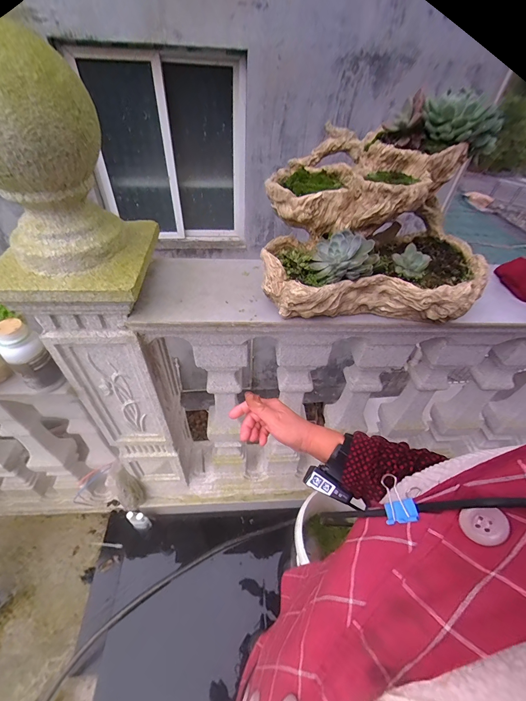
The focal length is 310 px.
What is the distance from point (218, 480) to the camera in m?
1.238

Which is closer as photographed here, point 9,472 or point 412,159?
point 412,159

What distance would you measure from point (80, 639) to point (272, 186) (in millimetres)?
1532

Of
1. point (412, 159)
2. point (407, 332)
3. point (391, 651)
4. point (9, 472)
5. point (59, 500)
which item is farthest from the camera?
point (59, 500)

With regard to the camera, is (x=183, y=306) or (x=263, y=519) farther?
(x=263, y=519)

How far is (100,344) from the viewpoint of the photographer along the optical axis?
0.641 m

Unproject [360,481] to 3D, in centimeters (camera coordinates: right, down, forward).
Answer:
(13.5, 18.1, 43.4)

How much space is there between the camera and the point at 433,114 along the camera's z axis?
1.715 feet

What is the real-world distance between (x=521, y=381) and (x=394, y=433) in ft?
1.416

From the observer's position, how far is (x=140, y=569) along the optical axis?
3.918 feet

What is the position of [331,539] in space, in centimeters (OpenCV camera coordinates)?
(24.7, 68.2, 113.0)

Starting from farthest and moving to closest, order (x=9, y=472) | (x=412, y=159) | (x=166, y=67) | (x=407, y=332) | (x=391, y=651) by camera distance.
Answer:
(x=166, y=67), (x=9, y=472), (x=407, y=332), (x=412, y=159), (x=391, y=651)

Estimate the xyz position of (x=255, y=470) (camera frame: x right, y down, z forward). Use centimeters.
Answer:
(-3.1, 47.7, 124.1)

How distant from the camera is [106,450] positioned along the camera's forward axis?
1.075 m

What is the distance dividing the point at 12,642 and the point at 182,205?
2.515m

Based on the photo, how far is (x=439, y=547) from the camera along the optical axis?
7.51 inches

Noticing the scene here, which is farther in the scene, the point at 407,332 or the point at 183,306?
the point at 407,332

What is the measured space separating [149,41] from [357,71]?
117.4 centimetres

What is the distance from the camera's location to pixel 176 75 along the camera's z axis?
5.927 feet

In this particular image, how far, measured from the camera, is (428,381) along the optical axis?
934mm

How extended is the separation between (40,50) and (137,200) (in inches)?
83.69

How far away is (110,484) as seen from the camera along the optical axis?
4.148 feet

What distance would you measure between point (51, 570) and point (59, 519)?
18.9 centimetres
